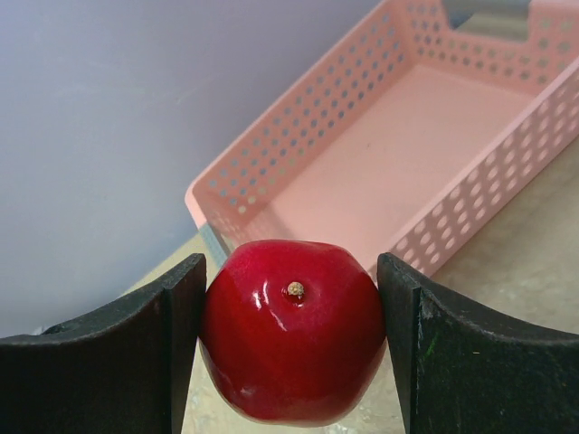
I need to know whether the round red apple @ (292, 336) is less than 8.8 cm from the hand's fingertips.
yes

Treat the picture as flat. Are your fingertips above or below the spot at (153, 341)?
above

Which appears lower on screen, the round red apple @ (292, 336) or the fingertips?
the round red apple @ (292, 336)

